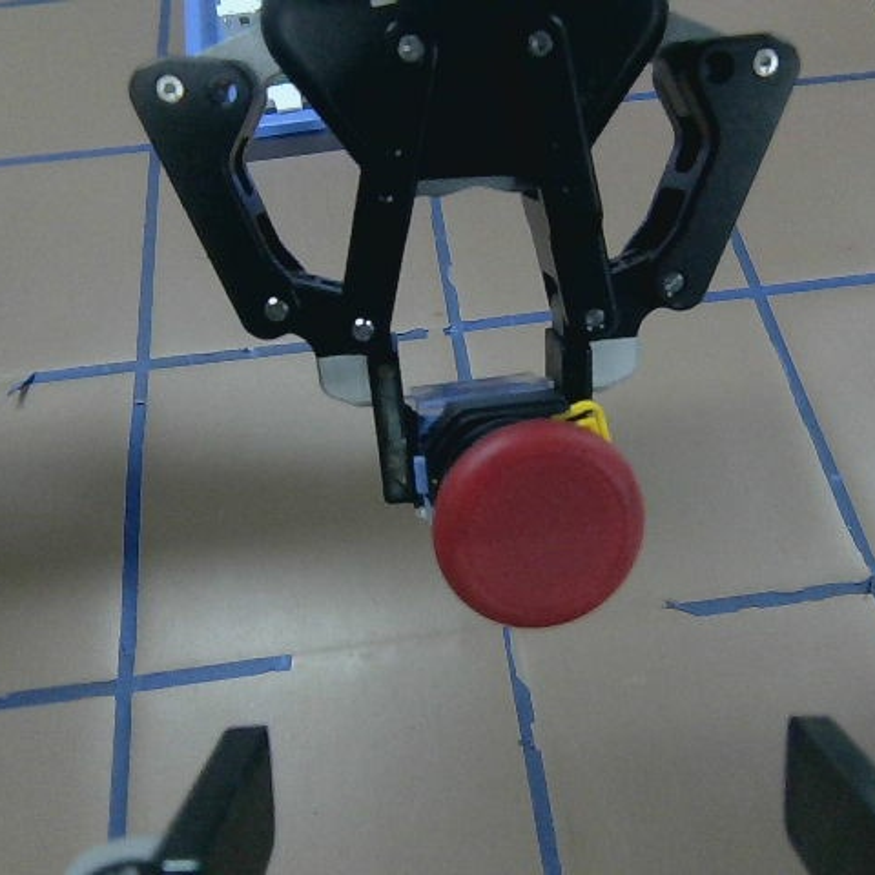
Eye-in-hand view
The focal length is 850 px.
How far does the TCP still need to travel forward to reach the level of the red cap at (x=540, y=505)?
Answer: 2.6 centimetres
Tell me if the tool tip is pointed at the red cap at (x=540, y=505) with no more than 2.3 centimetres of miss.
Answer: no
